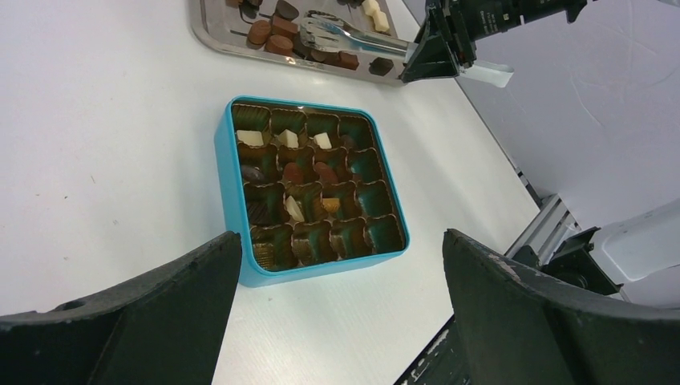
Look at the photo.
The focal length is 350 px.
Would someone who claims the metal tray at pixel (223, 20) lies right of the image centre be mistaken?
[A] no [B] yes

[B]

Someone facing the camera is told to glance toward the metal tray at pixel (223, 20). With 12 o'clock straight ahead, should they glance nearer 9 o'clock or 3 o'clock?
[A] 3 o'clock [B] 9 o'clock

[A]

